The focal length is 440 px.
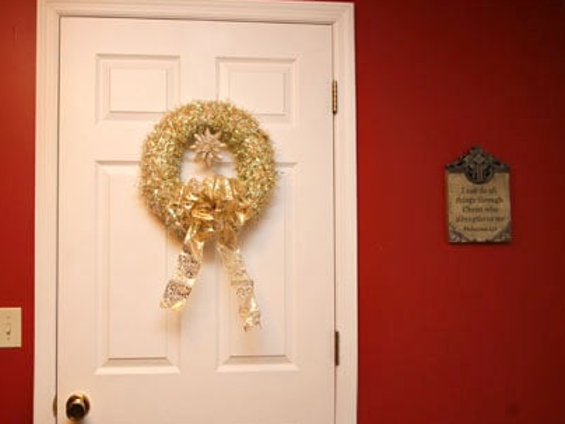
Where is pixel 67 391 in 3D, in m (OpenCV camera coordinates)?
(-0.62, 0.52, 1.21)

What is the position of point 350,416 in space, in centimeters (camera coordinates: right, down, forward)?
(20, 61, 135)

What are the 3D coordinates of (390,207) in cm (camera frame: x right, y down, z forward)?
(33, -1, 141)

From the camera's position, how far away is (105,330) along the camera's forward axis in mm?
1242

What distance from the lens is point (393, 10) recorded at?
1430 mm

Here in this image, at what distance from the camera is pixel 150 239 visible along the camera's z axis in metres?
1.27

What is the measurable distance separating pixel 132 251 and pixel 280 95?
2.13 feet

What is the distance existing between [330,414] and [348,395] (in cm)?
8

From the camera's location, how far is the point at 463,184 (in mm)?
1438

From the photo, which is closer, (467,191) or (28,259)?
(28,259)

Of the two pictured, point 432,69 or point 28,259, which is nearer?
point 28,259

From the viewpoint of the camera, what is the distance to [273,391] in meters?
1.32

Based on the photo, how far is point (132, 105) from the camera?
1.27 meters

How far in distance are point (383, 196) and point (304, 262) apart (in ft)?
1.06

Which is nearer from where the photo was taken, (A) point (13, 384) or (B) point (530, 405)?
(A) point (13, 384)

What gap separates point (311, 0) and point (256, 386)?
1.19m

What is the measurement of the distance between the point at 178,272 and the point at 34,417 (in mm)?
590

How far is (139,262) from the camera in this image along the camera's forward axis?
1264 millimetres

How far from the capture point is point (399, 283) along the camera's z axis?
141cm

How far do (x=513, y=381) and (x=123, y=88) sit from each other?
1505 millimetres

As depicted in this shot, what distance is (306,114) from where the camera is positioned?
4.48 feet
